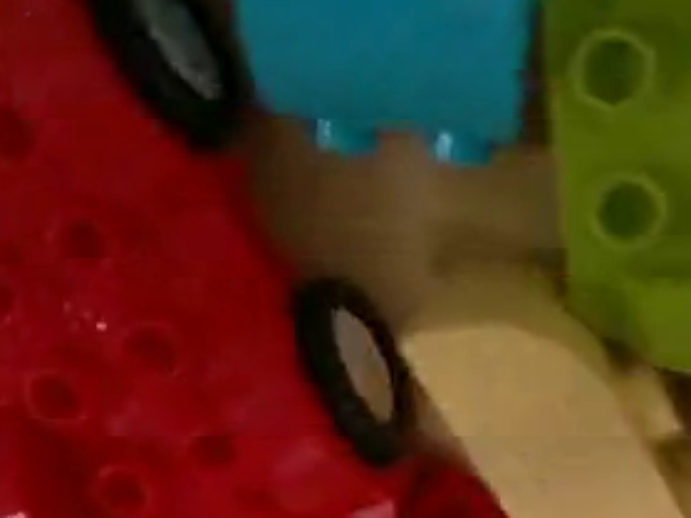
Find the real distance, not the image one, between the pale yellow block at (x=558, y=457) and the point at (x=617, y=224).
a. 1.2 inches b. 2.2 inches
a
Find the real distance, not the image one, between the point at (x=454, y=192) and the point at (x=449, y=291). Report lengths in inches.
1.0 inches
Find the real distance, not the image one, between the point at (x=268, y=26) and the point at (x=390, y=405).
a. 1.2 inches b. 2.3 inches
b
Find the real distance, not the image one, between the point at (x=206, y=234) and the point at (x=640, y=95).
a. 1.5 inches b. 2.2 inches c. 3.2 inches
b
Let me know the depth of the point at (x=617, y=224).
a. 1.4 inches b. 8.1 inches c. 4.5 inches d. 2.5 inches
c
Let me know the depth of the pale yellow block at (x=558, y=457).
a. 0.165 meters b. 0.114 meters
b
